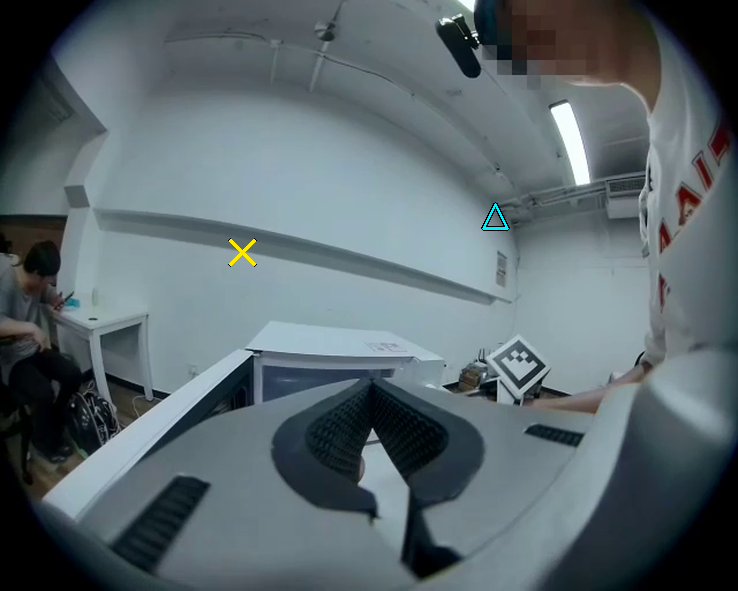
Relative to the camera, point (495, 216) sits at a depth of 8 feet.
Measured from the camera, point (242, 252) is 4 feet away.
